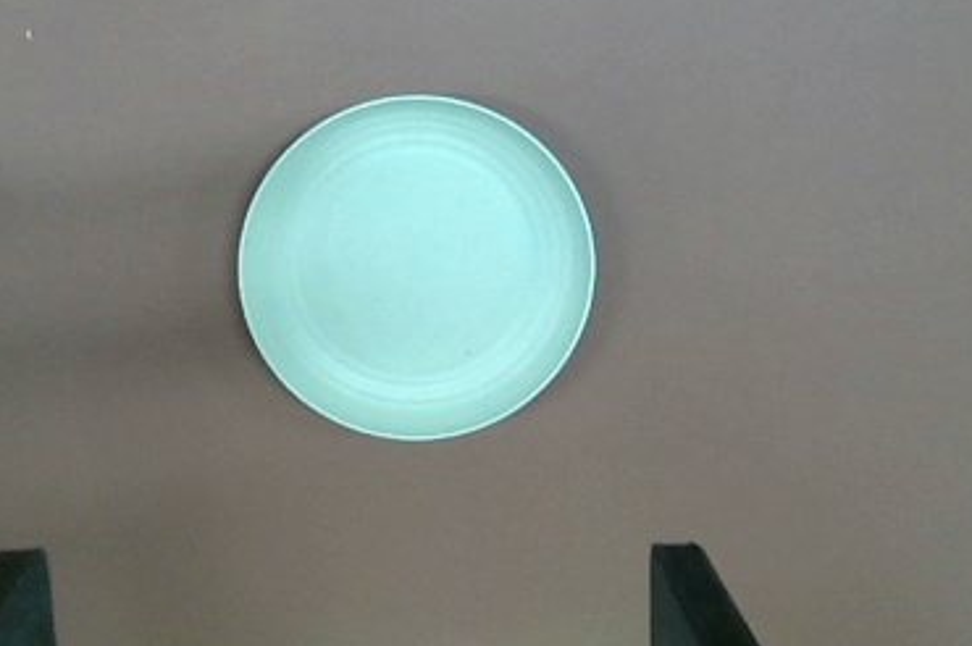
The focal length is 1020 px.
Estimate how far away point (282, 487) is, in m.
0.688
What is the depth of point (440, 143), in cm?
63.9
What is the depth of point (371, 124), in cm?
63.1
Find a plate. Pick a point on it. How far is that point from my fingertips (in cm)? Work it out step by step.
Where the fingertips would meet: pixel (351, 565), depth ~ 16.4 cm
Plate: pixel (416, 256), depth ~ 65.4 cm
Forward = object depth - fingertip depth = 65.4 - 16.4 = 49.0 cm
Right of the fingertips ~ 0.9 cm
Down from the fingertips ~ -2.1 cm
Distance = sqrt(forward**2 + right**2 + down**2) = sqrt(49.0**2 + 0.9**2 + (-2.1)**2) = 49.1 cm
